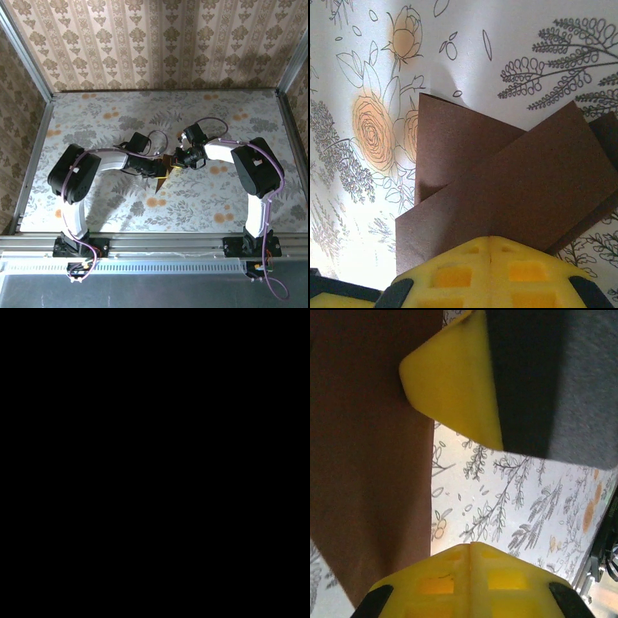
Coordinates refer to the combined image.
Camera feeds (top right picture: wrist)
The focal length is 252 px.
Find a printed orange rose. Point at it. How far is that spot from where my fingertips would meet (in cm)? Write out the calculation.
Where the fingertips would meet: at (490, 249), depth ≈ 9.3 cm
Printed orange rose: at (373, 131), depth ≈ 12.5 cm
Ahead = object depth − fingertip depth = 12.5 − 9.3 = 3.2 cm
Right of the fingertips ≈ -5.8 cm
Down from the fingertips ≈ -4.7 cm
Straight-line distance = √(ahead² + right² + down²) = √(3.2² + (-5.8)² + (-4.7)²) = 8.1 cm
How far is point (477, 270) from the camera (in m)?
0.068
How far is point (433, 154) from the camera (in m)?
0.099
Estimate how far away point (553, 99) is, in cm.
6.4
